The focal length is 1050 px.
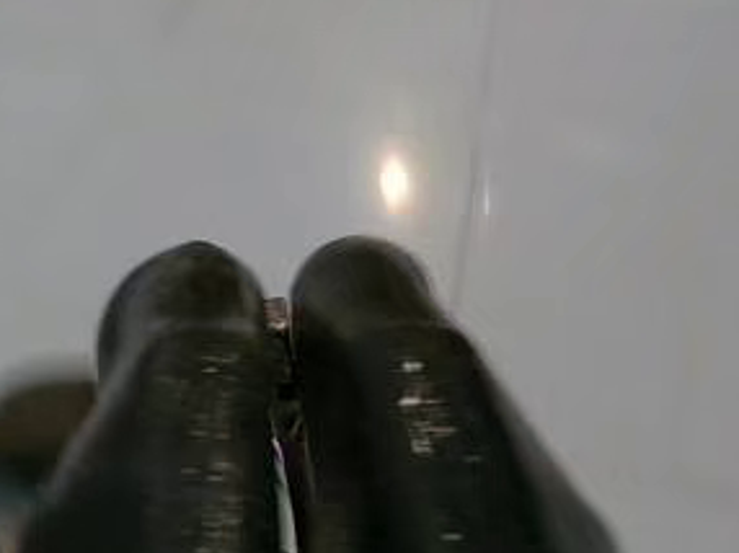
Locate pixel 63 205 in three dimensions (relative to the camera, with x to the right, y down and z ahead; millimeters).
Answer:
(-79, -18, 261)

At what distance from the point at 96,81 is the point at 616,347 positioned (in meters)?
0.179

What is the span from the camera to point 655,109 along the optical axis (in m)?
0.305

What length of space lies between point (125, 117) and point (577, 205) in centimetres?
12.9

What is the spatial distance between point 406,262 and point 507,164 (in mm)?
183

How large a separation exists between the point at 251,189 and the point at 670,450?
0.397ft

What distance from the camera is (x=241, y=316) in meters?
0.085

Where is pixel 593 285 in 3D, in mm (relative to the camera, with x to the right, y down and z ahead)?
(49, 2, 241)

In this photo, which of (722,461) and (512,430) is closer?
(512,430)

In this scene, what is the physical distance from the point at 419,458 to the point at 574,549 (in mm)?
10

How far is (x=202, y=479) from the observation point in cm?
6.3

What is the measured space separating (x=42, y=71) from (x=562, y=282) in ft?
0.593

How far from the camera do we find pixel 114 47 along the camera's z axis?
1.103ft

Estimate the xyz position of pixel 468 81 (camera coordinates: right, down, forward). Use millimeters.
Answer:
(29, -58, 317)

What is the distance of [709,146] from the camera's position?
0.289 meters

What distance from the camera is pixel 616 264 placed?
0.811 ft

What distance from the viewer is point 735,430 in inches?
8.16

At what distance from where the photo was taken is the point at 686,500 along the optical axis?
0.633ft

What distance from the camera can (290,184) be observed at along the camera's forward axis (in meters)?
0.271
